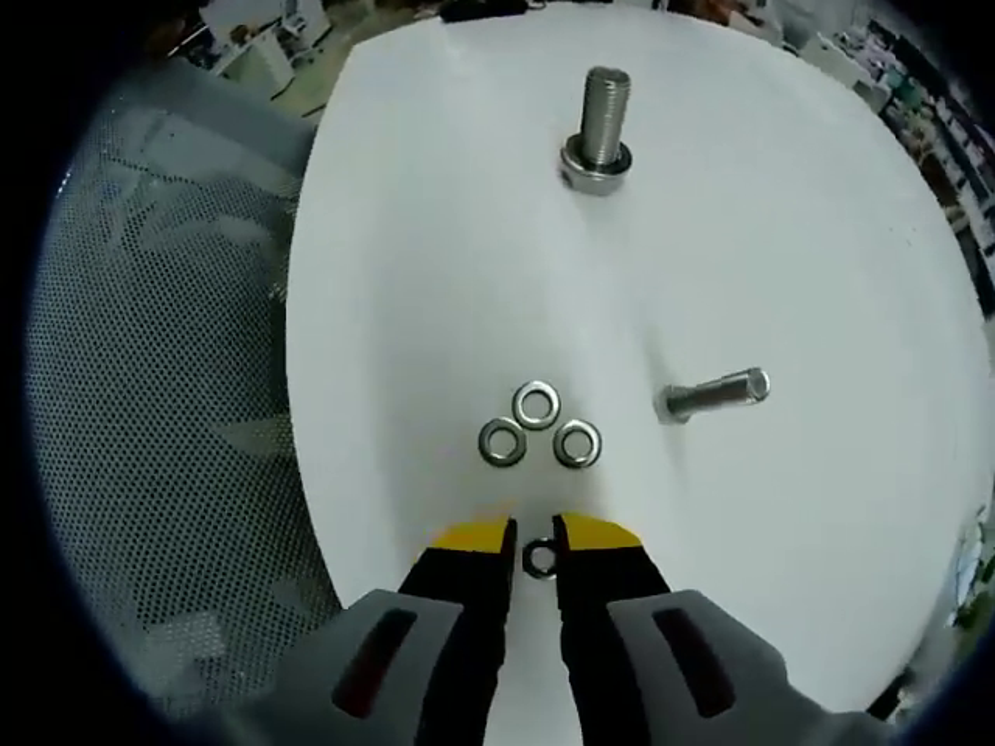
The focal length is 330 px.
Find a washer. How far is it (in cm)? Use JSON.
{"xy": [537, 387], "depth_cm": 13.4}
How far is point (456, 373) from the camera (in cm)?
13.7
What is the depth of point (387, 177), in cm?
16.2
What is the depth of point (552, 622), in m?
0.115
